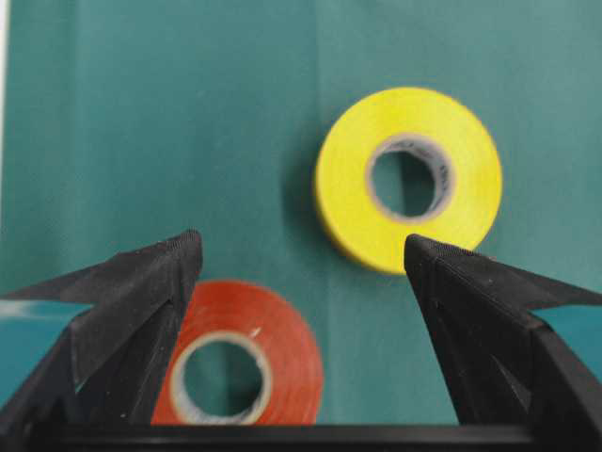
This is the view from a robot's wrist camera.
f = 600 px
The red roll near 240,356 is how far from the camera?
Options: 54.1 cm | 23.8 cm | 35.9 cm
23.8 cm
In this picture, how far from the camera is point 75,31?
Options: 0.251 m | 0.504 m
0.251 m
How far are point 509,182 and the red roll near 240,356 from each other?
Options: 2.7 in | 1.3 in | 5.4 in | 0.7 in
5.4 in
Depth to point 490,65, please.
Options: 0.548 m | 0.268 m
0.268 m
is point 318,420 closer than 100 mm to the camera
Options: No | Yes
No
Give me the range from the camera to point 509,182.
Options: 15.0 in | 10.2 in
10.2 in
